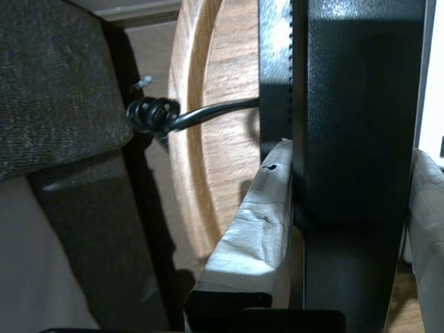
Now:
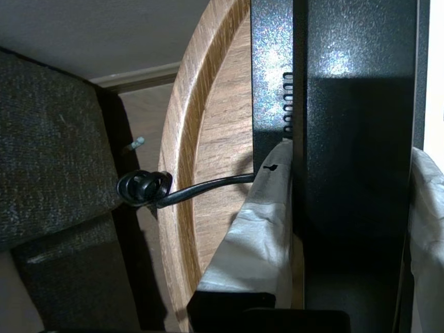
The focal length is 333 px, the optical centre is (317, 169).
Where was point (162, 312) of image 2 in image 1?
[171, 247]
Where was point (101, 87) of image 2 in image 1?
[106, 21]
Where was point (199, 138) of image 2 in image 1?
[208, 57]
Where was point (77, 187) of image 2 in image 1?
[86, 120]
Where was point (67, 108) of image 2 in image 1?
[73, 39]
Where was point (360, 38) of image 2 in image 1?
out of view
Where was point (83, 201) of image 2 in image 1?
[93, 135]
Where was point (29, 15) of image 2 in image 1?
out of view
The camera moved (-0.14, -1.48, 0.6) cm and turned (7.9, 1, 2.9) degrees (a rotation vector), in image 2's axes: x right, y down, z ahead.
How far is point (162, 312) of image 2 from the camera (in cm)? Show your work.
In image 1: (171, 247)
Lens distortion: small
Without the rotation = (171, 247) rotated by (-7.9, -1, -2.9) degrees = (163, 306)
Shift in y = 306 - 312 = -6 px, too small to triangulate
Depth by eye ≈ 78.3 cm
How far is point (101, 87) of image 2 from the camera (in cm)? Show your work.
In image 1: (106, 21)
Lens distortion: small
Without the rotation = (106, 21) rotated by (-7.9, -1, -2.9) degrees = (102, 82)
Shift in y = 82 - 87 = -5 px, too small to triangulate
Depth by eye ≈ 69.5 cm
